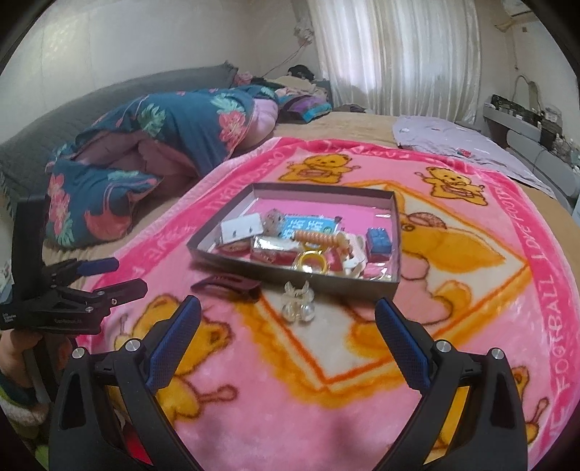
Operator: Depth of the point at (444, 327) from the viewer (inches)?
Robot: 7.7 inches
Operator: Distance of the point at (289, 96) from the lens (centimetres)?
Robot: 131.3 centimetres
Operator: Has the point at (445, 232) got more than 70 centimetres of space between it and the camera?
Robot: no
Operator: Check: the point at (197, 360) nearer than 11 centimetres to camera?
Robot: no
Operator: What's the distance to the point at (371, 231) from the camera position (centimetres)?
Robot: 30.6 centimetres
